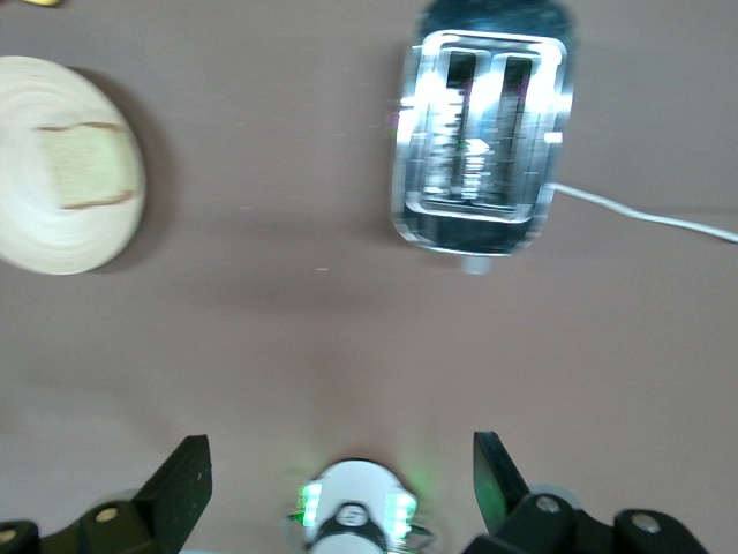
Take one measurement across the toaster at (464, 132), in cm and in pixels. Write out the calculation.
Actual size ≈ 15.8 cm
Opposite edges: (397, 127), (561, 140)
Apparent size = √((561 - 397)² + (140 - 127)²) = 165 px
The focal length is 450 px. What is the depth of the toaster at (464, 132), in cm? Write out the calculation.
Depth = focal length · actual size / apparent size = 450 · 15.8 / 165 = 43.1 cm
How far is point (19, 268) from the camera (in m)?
0.717
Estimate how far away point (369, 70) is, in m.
0.586
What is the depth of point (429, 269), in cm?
65.4
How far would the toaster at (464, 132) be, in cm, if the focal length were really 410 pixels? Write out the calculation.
Depth = focal length · actual size / apparent size = 410 · 15.8 / 165 = 39.3 cm
